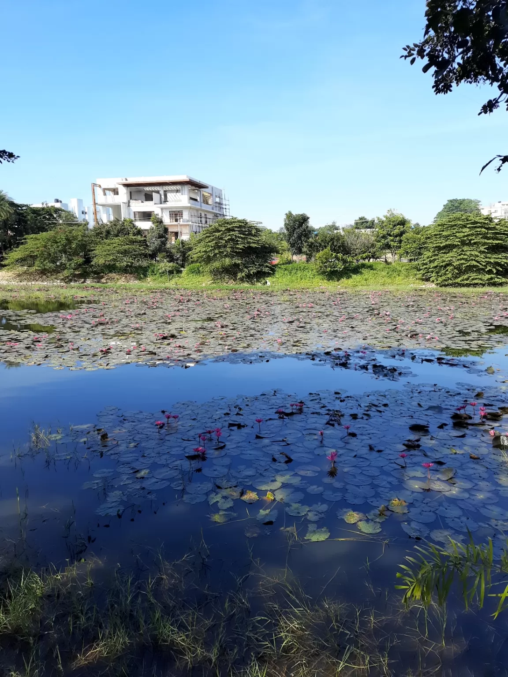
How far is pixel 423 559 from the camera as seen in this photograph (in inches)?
69.3

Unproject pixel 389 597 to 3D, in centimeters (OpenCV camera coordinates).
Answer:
(65, 125, 205)

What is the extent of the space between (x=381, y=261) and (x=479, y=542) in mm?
24343

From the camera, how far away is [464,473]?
3105 mm

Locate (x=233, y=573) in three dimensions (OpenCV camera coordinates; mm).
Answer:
(-108, 1233, 2230)

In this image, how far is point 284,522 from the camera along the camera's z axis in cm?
264

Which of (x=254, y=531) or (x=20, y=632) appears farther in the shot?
(x=254, y=531)

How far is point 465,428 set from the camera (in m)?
3.91

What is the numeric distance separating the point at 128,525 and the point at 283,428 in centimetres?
176

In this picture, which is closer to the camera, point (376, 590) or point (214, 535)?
point (376, 590)

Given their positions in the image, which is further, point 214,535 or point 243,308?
point 243,308

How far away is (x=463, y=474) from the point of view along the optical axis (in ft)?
10.1

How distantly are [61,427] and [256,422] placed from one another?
193 cm

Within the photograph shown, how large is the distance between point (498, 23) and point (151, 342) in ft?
24.4

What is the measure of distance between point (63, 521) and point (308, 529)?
155 centimetres

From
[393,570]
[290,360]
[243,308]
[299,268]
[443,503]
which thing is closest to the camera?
[393,570]

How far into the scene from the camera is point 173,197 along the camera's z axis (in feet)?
132

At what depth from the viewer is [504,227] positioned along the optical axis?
63.6 feet

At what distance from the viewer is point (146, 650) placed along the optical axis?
1817 mm

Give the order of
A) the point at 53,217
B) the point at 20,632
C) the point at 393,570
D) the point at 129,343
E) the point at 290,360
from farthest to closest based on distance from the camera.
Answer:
the point at 53,217 → the point at 129,343 → the point at 290,360 → the point at 393,570 → the point at 20,632

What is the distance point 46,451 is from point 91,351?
12.4 feet

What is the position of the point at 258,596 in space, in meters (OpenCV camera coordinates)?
(0.02, 1.26, 2.08)

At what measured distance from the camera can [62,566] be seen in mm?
2297
